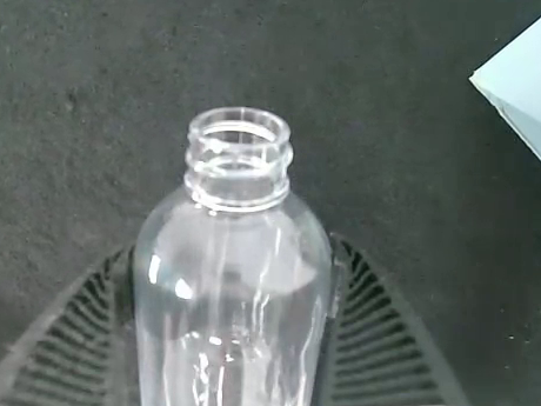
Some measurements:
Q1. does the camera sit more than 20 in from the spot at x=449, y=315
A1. no

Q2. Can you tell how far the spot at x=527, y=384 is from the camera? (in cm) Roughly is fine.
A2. 26

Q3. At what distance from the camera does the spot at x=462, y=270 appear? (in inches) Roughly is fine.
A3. 10

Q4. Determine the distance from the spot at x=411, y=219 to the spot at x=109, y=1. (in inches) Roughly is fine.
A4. 7

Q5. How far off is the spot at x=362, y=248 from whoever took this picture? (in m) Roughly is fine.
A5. 0.26

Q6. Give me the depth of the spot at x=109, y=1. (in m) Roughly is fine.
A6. 0.27

